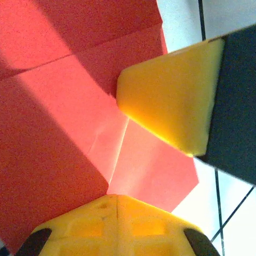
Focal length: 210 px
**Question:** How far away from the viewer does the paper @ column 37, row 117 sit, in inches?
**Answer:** 3 inches

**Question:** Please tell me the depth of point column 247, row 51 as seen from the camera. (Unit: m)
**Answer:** 0.05 meters

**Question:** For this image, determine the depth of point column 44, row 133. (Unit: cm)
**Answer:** 7 centimeters

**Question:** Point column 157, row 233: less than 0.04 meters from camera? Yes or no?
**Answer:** no

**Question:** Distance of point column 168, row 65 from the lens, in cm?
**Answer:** 7 centimeters

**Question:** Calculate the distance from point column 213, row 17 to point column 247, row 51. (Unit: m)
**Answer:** 0.09 meters

